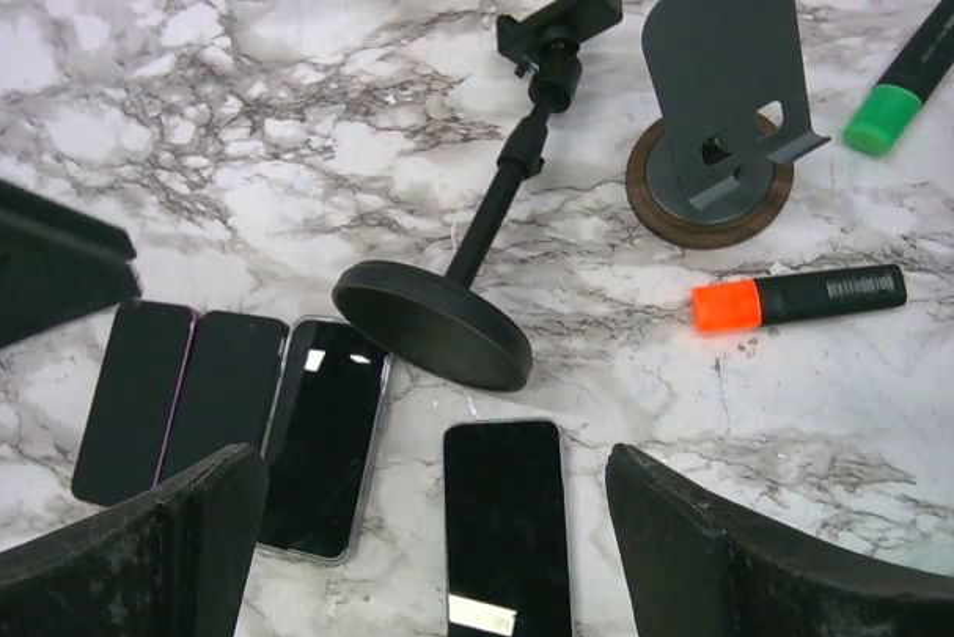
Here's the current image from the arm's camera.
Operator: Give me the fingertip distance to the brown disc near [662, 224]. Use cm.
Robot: 27.4 centimeters.
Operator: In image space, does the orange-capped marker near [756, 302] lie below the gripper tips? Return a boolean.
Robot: False.
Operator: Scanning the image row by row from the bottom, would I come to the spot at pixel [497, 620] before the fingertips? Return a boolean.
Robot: True.
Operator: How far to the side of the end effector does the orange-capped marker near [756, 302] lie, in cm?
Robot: 16.9 centimeters right.
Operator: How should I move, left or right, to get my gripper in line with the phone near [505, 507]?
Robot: Right.
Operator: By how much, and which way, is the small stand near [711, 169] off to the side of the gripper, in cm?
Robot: 13.5 centimeters right.
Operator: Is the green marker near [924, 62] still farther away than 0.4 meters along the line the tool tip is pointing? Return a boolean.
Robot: False
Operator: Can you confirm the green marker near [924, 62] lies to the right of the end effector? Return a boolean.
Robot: True
